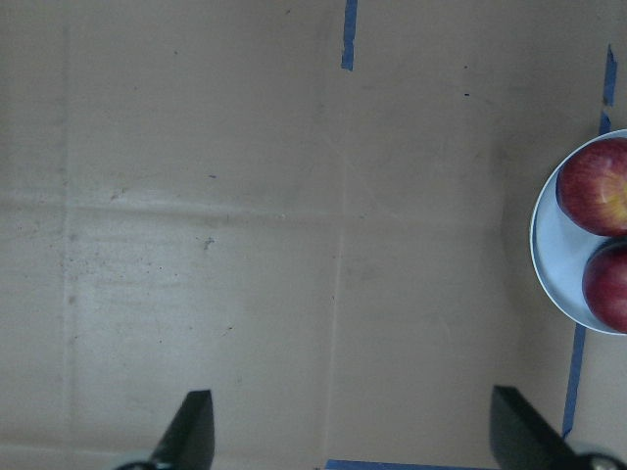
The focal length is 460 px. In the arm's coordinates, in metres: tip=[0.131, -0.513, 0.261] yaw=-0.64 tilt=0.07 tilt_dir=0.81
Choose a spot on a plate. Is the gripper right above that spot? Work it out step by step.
Plate: at (562, 247)
Where the gripper would land: (329, 290)
Offset right in the image ≈ 0.207 m
Offset up in the image ≈ 0.035 m
Image right, in the arm's axes = (cos(yaw), sin(yaw)) = (cos(-0.64), sin(-0.64)) = (0.802, -0.597)
Image up, in the arm's axes = (-sin(yaw), cos(yaw)) = (0.597, 0.802)
Move = offset right * image right + offset up * image up = 0.207 * (0.802, -0.597) + 0.035 * (0.597, 0.802) = (0.187, -0.096) m
Goal = tip + move = (0.131, -0.513) + (0.187, -0.096) = (0.318, -0.609) m
Length of the move = sqrt(0.187^2 + (-0.096)^2) = 0.210 m
Lined up (within 0.02 m)? 0.210 >= 0.02, so no
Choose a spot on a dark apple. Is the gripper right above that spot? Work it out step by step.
Dark apple: at (593, 176)
Where the gripper would land: (329, 290)
Offset right in the image ≈ 0.199 m
Offset up in the image ≈ 0.092 m
Image right, in the arm's axes = (cos(yaw), sin(yaw)) = (cos(-0.64), sin(-0.64)) = (0.802, -0.597)
Image up, in the arm's axes = (-sin(yaw), cos(yaw)) = (0.597, 0.802)
Move = offset right * image right + offset up * image up = 0.199 * (0.802, -0.597) + 0.092 * (0.597, 0.802) = (0.215, -0.045) m
Goal = tip + move = (0.131, -0.513) + (0.215, -0.045) = (0.346, -0.558) m
Length of the move = sqrt(0.215^2 + (-0.045)^2) = 0.220 m
Lined up (within 0.02 m)? 0.220 >= 0.02, so no
